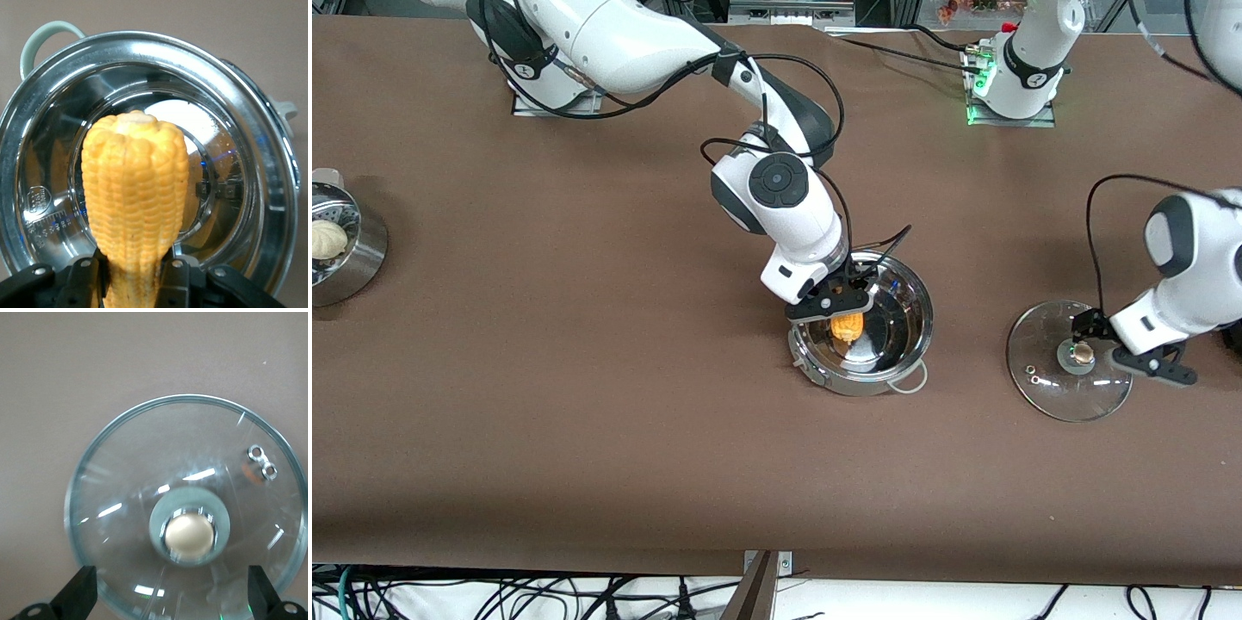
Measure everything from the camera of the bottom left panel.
Side offset from my fingertips to the knob at (188,534) in millimetres? The TCP must translate sideways to align with the knob at (188,534), by 10 mm to the right.
How far must the jaws travel forward to reach the level of the knob at (188,534) in millimetres? Along where the gripper points, the separation between its tips and the knob at (188,534) is 41 mm.
Using the camera on my hand, how far up or down is the knob at (188,534) from where I point in millimetres? Viewed through the wrist-mounted camera, the knob at (188,534) is displaced vertically from the gripper's boresight by 11 mm up.
